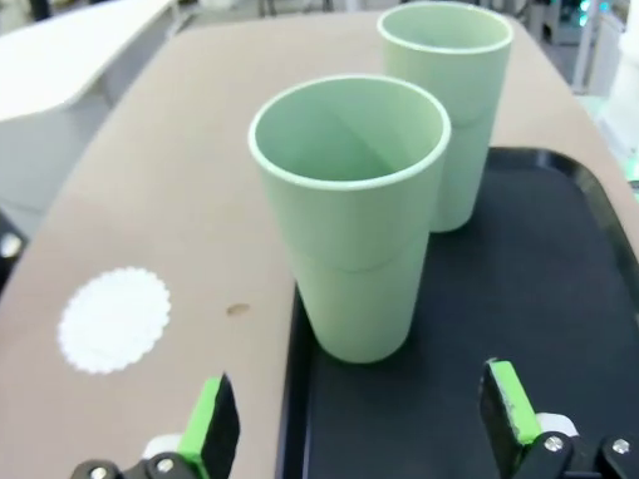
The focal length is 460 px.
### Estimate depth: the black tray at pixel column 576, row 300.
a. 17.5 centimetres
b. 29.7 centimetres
b

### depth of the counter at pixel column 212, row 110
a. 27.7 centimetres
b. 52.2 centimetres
b

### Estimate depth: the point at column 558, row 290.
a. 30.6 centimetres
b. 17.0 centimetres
a

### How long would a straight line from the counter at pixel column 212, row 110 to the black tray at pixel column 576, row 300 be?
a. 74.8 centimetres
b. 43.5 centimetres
b

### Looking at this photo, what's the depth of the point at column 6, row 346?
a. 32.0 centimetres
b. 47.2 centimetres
a

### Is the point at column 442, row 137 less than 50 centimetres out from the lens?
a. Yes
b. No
a

